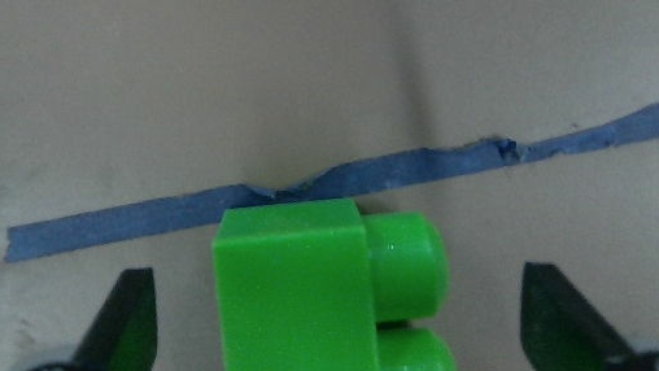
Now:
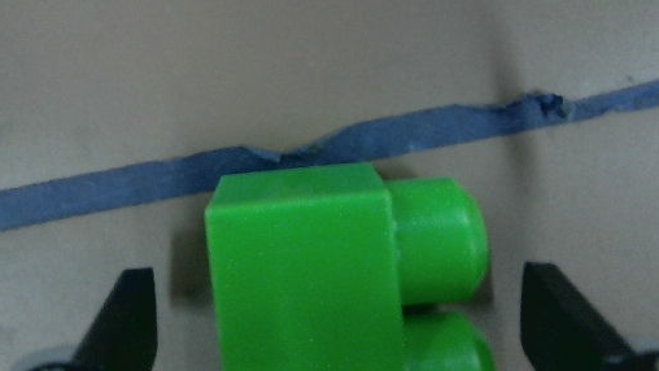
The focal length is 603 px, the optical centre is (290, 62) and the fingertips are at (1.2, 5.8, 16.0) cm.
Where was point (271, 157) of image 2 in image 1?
[268, 194]
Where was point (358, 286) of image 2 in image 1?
[339, 305]
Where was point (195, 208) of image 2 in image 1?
[203, 238]
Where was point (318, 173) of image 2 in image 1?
[307, 207]
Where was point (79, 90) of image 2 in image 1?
[103, 136]
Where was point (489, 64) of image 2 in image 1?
[453, 113]
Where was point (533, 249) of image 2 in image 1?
[492, 273]
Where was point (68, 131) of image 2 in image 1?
[93, 172]
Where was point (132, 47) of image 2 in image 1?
[148, 100]
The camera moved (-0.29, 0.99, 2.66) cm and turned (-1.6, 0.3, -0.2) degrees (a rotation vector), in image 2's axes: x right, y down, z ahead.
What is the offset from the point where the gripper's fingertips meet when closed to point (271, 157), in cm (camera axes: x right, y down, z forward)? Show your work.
Same point in image 1: (268, 194)
Lens distortion: small
With the camera's turn undone = (268, 194) rotated by (1.6, -0.3, 0.2) degrees = (265, 176)
Parallax in y = 176 - 157 = 19 px
Pixels from centre = 176 - 62 = 114 px
Depth = (focal length * move down - pixels from centre * move ahead) / parallax = (603 * 0.99 - 114 * 2.66) / 19 = (596.97 - 303.24) / 19 = 293.73 / 19 = 15.5 cm
Right of the camera = (x - centre x) * depth / focal length = (271 - 290) * 15.5 / 603 = -0.5 cm
Down from the camera = (y - centre y) * depth / focal length = (157 - 62) * 15.5 / 603 = 2.4 cm
From the fingertips = (right, down, depth) - fingertips = (-0.5, 2.4, 15.5) - (1.2, 5.8, 16.0) = (-1.7, -3.4, -0.5) cm
Between the fingers? no
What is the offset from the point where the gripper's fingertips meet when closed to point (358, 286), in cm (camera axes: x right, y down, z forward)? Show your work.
Same point in image 1: (339, 305)
Lens distortion: small
With the camera's turn undone = (339, 305) rotated by (1.6, -0.3, 0.2) degrees = (335, 286)
Parallax in x = 335 - 358 = -23 px
Pixels from centre = 335 - 290 = 45 px
Depth = (focal length * move right - pixels from centre * move ahead) / parallax = (603 * (-0.29) - 45 * 2.66) / (-23) = (-174.87 - 119.7) / (-23) = -294.57 / (-23) = 12.8 cm
Right of the camera = (x - centre x) * depth / focal length = (358 - 290) * 12.8 / 603 = 1.4 cm
Down from the camera = (y - centre y) * depth / focal length = (286 - 62) * 12.8 / 603 = 4.8 cm
From the fingertips = (right, down, depth) - fingertips = (1.4, 4.8, 12.8) - (1.2, 5.8, 16.0) = (0.2, -1.0, -3.2) cm
Between the fingers? maybe
